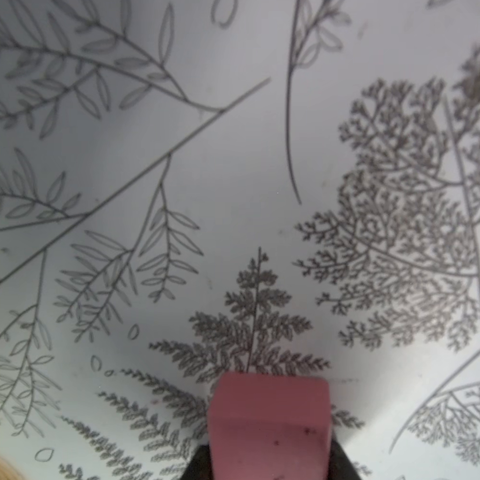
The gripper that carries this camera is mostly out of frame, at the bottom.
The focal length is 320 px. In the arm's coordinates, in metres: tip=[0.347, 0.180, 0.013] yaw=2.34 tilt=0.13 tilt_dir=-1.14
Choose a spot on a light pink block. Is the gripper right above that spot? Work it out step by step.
Light pink block: pixel (268, 423)
Going straight down, the gripper lands at: (267, 461)
Error right in the image ≈ 0.001 m
Error up in the image ≈ 0.023 m
Image right, in the arm's axes = (cos(yaw), sin(yaw)) = (cos(2.34), sin(2.34)) = (-0.696, 0.718)
Image up, in the arm's axes = (-sin(yaw), cos(yaw)) = (-0.718, -0.696)
Move = error right × image right + error up × image up = 0.001 × (-0.696, 0.718) + 0.023 × (-0.718, -0.696) = (-0.017, -0.015) m
Goal = tip + move = (0.347, 0.180) + (-0.017, -0.015) = (0.330, 0.165) m
Distance to move = √((-0.017)² + (-0.015)²) = 0.023 m
Lined up (within 0.02 m)? 0.023 ≥ 0.02, so no
